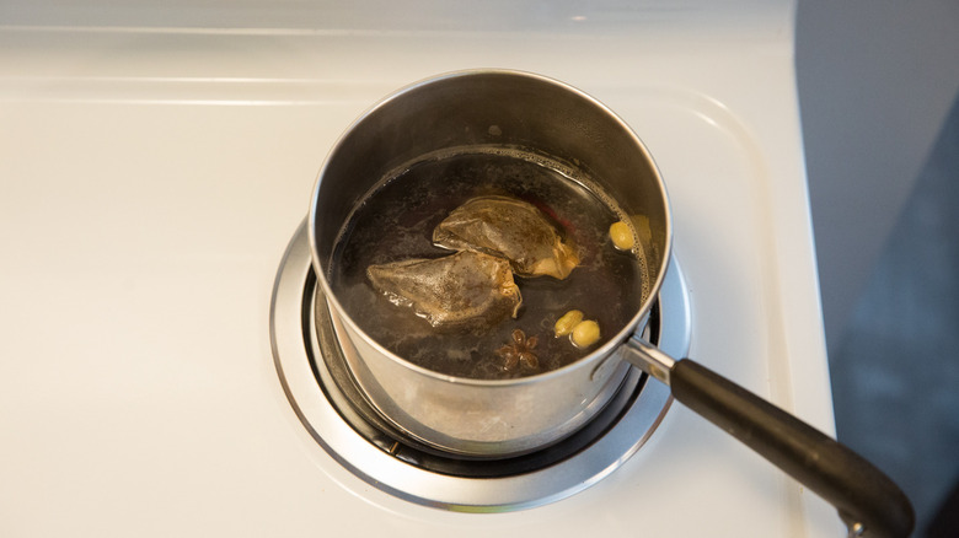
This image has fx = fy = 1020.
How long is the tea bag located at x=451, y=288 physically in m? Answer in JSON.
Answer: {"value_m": 0.078}
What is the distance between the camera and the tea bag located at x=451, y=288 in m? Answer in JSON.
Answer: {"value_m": 0.509}
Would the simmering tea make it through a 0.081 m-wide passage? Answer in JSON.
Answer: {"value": false}
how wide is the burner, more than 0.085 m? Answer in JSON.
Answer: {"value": true}
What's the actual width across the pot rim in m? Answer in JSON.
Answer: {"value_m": 0.149}
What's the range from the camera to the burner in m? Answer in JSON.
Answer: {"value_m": 0.488}
